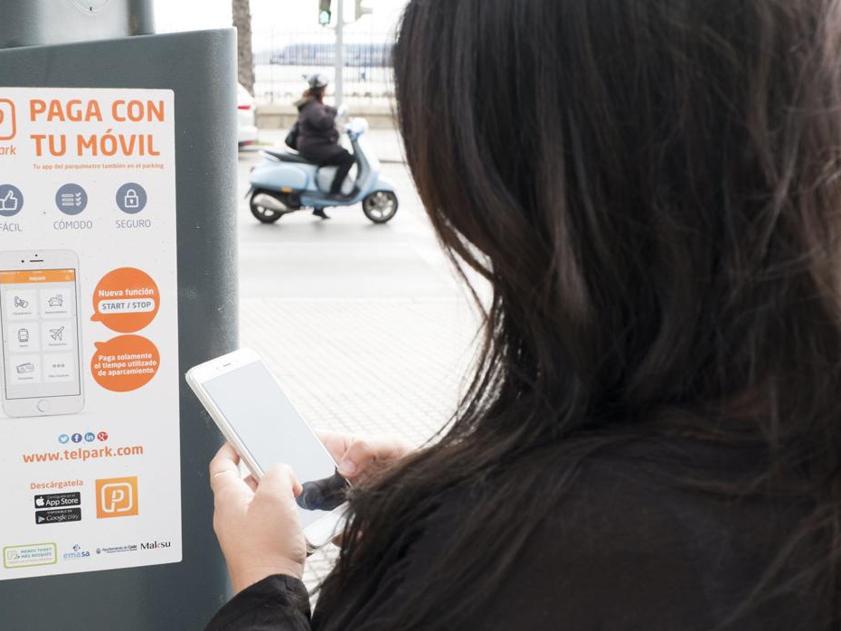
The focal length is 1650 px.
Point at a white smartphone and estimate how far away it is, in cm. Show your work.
Pixel: (271, 435)
Edge pixels: (212, 360), (341, 522)
Size in pixels = √((341 - 212)² + (522 - 360)²) = 207 px
Physical size ≈ 14.9 cm
Distance = focal length × physical size / size in pixels = 1650 × 14.9 / 207 = 118.8 cm
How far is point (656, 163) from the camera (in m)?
0.87
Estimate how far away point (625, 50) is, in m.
0.87
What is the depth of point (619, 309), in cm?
88.9
